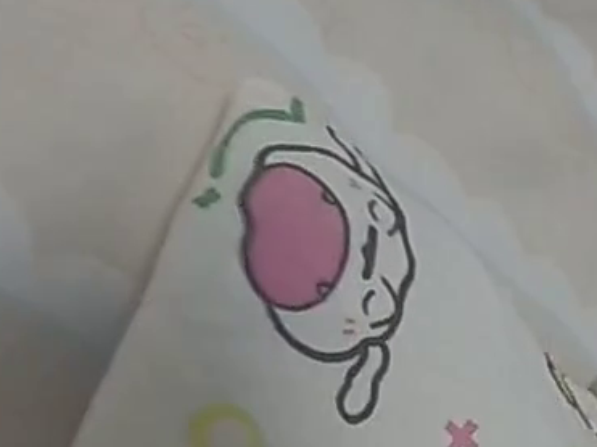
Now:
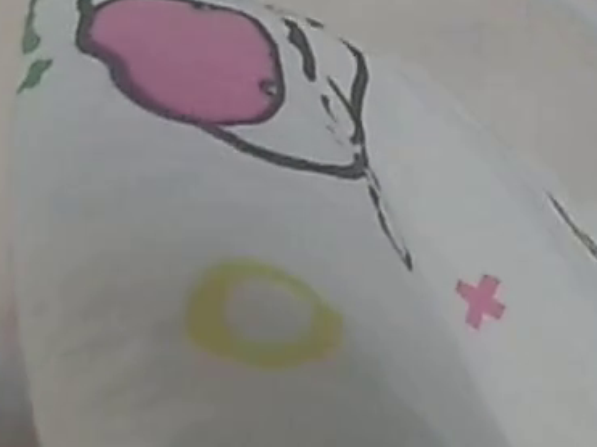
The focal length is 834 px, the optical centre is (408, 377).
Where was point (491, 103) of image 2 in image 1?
[534, 219]
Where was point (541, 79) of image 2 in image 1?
[577, 204]
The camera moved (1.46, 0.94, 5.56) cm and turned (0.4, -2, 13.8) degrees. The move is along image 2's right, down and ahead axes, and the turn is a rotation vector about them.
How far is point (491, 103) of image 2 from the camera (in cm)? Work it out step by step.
Match in image 1: (534, 219)
Lens distortion: too large to triangulate
Estimated depth: about 18.9 cm
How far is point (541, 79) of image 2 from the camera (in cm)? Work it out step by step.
Match in image 1: (577, 204)
Lens distortion: too large to triangulate
Estimated depth: about 20.3 cm
